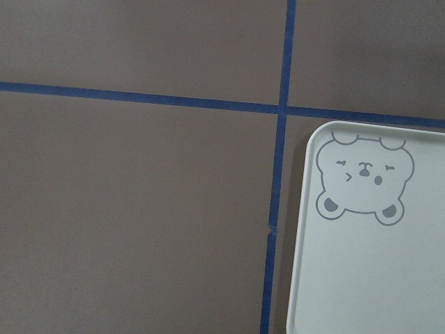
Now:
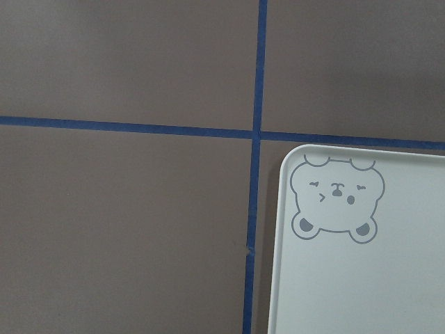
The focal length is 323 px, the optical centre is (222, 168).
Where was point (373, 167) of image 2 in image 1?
[402, 147]
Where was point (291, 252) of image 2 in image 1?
[314, 232]
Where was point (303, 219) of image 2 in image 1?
[328, 199]
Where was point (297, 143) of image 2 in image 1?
[324, 120]
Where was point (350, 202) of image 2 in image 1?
[377, 183]
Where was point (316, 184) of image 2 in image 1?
[343, 162]
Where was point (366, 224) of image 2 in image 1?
[393, 206]
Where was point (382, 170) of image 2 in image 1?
[412, 151]
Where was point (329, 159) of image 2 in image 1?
[358, 137]
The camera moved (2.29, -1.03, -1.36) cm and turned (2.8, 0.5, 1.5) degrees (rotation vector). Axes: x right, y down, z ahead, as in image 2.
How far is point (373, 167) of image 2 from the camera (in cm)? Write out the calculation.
Match in image 1: (402, 147)
Lens distortion: small
With the camera's turn undone = (402, 147) rotated by (-2.8, -0.5, -1.5) degrees = (398, 158)
Shift in x = 398 - 373 = 25 px
Pixels from centre = 398 - 222 = 176 px
Depth = (focal length * move right - pixels from centre * move ahead) / shift = (323 * 2.29 - 176 * (-1.36)) / 25 = (739.67 - (-239.36)) / 25 = 979.03 / 25 = 39.2 cm
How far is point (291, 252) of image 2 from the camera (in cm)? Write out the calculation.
Match in image 1: (314, 232)
Lens distortion: small
With the camera's turn undone = (314, 232) rotated by (-2.8, -0.5, -1.5) degrees = (314, 246)
Shift in x = 314 - 291 = 23 px
Pixels from centre = 314 - 222 = 92 px
Depth = (focal length * move right - pixels from centre * move ahead) / shift = (323 * 2.29 - 92 * (-1.36)) / 23 = (739.67 - (-125.12)) / 23 = 864.79 / 23 = 37.6 cm
